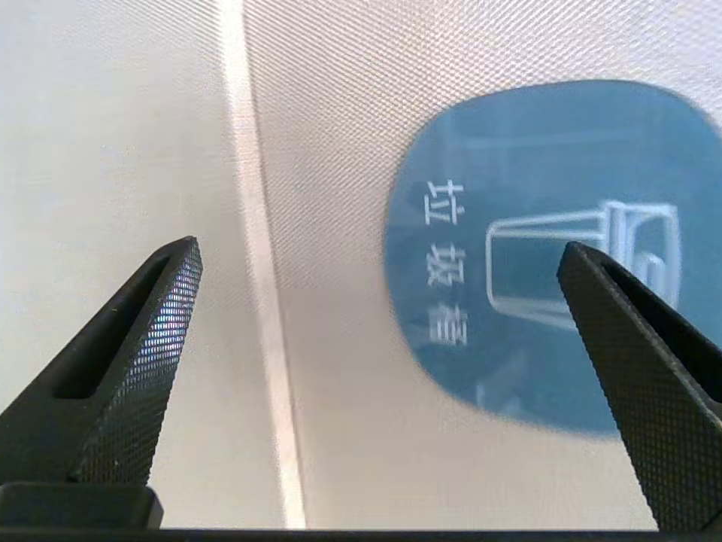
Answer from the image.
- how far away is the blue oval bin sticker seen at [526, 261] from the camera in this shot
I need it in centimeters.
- 14 cm.
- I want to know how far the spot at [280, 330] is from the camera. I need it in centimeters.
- 21 cm.
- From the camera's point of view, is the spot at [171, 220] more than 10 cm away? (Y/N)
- Y.
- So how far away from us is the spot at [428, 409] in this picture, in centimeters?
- 18 cm.
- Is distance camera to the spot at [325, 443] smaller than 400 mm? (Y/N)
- Y.
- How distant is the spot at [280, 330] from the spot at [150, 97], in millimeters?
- 103 mm.
